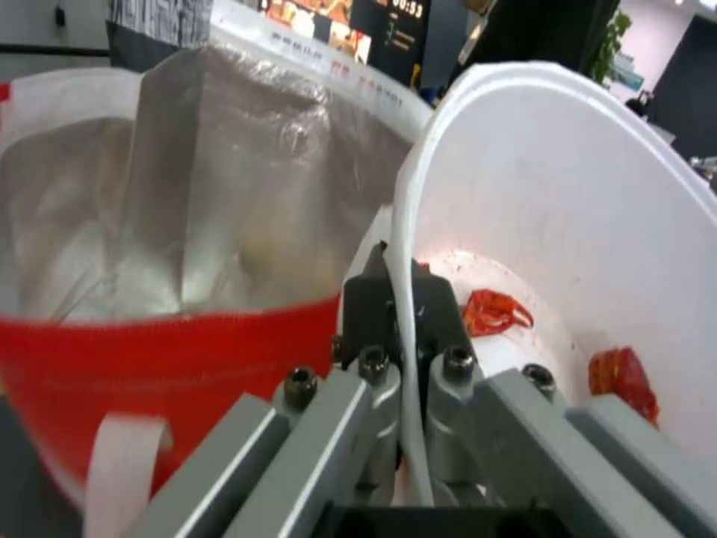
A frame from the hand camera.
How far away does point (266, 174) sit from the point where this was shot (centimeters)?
Approx. 42.1 centimeters

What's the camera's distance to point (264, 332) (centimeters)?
Approx. 17.9 centimeters

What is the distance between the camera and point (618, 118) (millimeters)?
Approx. 195 millimeters

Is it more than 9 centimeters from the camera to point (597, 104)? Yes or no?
Yes

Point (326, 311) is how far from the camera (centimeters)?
Approx. 18.8 centimeters

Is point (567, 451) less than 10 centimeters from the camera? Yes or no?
Yes

